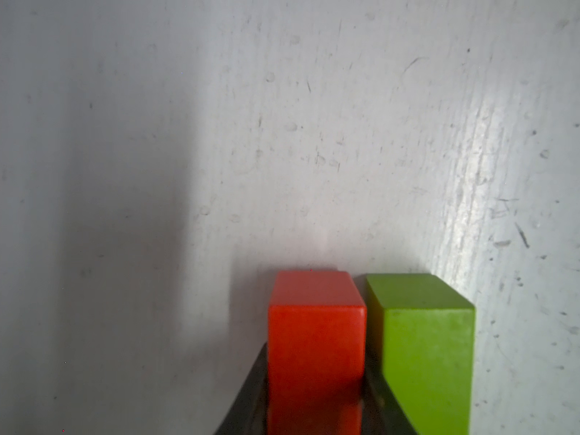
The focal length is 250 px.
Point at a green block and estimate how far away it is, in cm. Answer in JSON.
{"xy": [420, 314], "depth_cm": 7.7}
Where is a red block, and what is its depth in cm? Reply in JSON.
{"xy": [316, 345], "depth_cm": 7.3}
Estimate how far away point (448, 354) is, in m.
0.08
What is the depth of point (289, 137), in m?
0.10
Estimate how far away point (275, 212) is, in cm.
10.5
